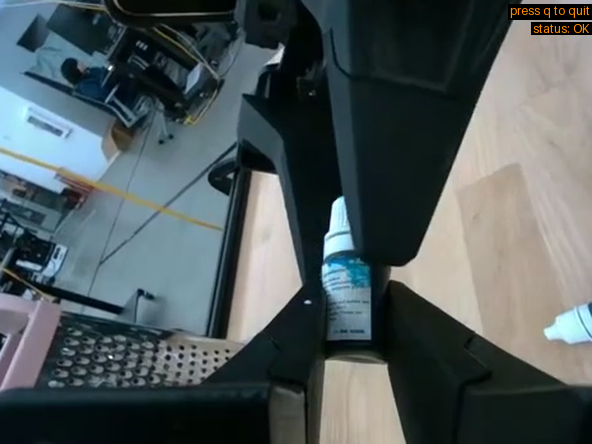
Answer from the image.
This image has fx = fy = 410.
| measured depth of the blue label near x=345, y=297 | 0.09 m |
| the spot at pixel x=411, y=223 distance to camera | 0.08 m |
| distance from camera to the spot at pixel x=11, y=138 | 4.77 m |
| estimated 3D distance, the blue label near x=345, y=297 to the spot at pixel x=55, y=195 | 5.54 m |
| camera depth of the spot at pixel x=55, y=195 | 4.87 m |
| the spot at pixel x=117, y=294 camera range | 3.73 m |
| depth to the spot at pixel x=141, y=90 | 4.53 m |
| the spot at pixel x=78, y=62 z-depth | 4.44 m |
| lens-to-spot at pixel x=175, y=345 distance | 0.31 m |
